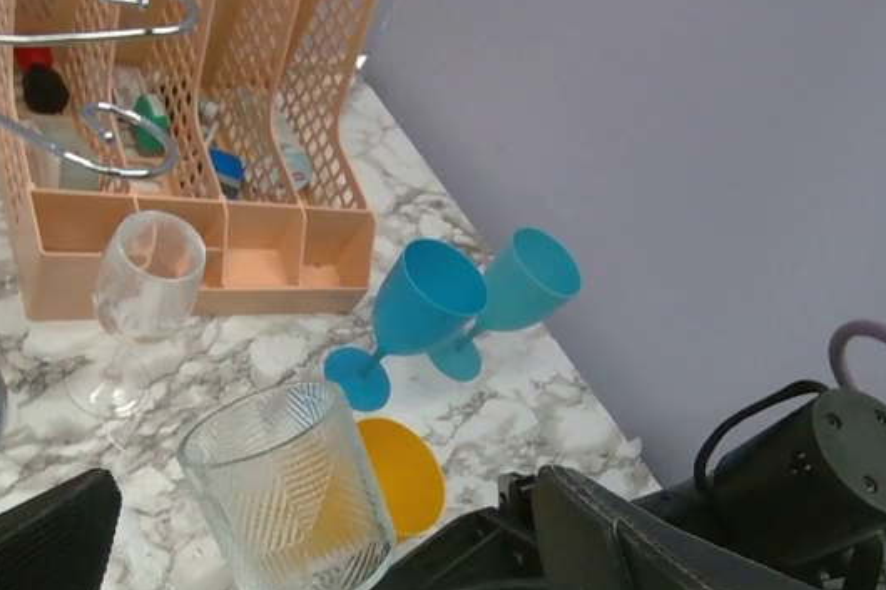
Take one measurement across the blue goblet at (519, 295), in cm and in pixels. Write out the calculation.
Real size ≈ 18.5 cm
Edges: (452, 378), (561, 244)
Size in pixels = √((561 - 452)² + (378 - 244)²) = 173 px
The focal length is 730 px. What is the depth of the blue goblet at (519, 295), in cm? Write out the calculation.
Distance = focal length × real size / size in pixels = 730 × 18.5 / 173 = 78.1 cm
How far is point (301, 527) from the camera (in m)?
0.26
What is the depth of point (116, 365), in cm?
57.5
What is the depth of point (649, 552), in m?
0.10
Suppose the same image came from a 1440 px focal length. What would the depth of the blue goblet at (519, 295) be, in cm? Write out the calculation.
Distance = focal length × real size / size in pixels = 1440 × 18.5 / 173 = 154.0 cm
